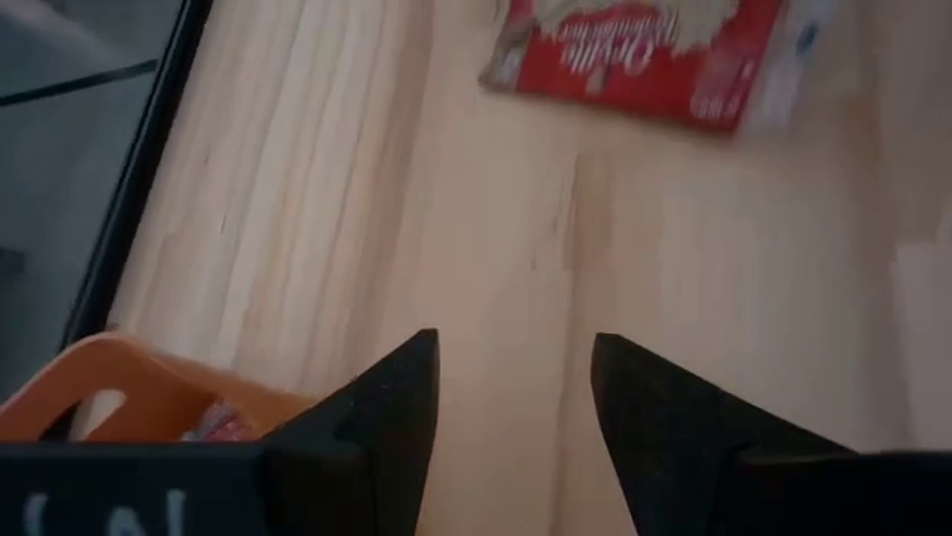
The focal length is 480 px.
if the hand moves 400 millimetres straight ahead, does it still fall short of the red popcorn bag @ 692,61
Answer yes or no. no
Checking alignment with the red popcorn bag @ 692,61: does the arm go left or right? right
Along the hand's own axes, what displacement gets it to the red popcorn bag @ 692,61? right 113 millimetres, then up 76 millimetres, then forward 208 millimetres
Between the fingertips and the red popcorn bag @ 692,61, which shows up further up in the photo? the red popcorn bag @ 692,61
